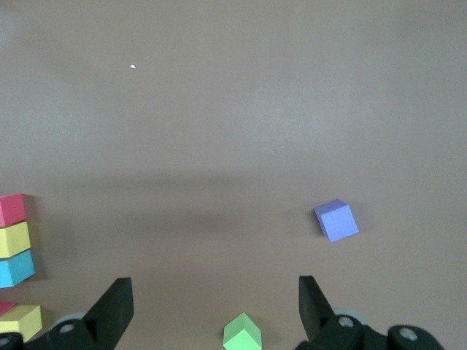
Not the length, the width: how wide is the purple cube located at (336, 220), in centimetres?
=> roughly 6.5 cm
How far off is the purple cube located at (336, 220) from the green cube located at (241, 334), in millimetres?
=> roughly 305 mm
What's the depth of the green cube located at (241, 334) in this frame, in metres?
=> roughly 0.581 m
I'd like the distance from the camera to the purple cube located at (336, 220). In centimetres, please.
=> roughly 54.5 cm
